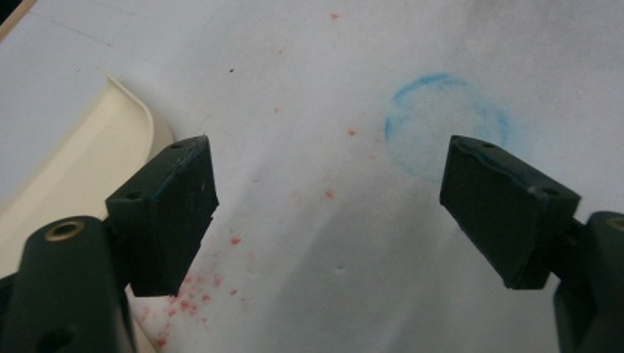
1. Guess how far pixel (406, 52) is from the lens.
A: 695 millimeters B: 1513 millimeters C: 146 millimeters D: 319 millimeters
C: 146 millimeters
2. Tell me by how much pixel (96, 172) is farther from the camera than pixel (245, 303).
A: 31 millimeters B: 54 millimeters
B: 54 millimeters
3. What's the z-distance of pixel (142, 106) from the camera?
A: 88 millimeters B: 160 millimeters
B: 160 millimeters
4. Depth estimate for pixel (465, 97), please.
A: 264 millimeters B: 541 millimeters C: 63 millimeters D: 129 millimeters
D: 129 millimeters
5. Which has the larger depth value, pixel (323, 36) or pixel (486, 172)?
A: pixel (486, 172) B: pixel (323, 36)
B: pixel (323, 36)
